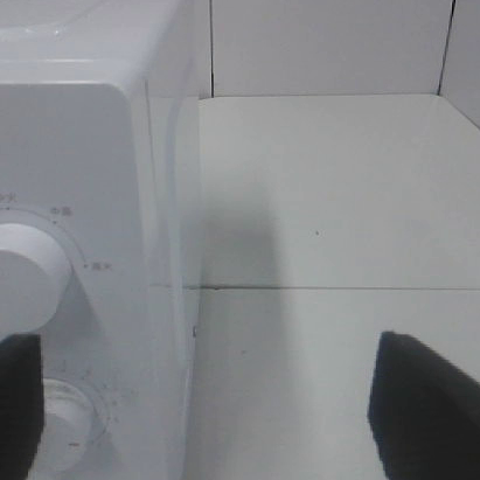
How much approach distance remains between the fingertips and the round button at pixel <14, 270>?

8.2 centimeters

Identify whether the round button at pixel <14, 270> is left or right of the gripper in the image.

left

